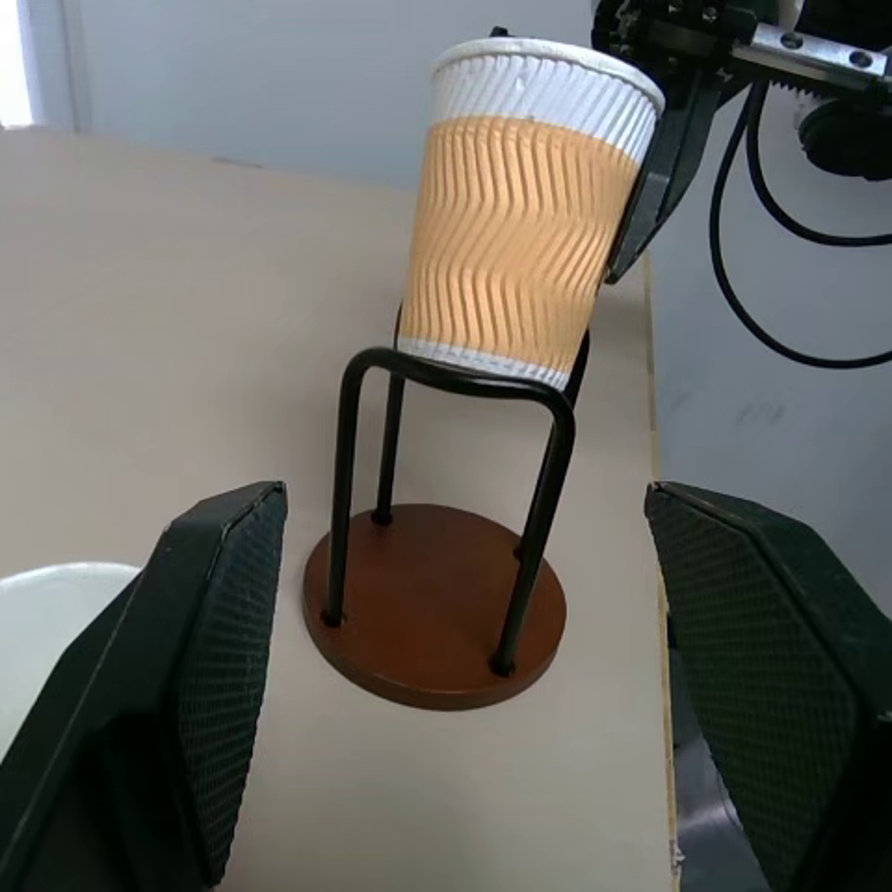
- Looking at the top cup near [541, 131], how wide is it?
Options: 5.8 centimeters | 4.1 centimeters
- 5.8 centimeters
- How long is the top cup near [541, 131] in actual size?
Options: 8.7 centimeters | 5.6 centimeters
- 8.7 centimeters
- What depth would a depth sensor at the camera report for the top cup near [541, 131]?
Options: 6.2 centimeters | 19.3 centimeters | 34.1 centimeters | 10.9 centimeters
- 19.3 centimeters
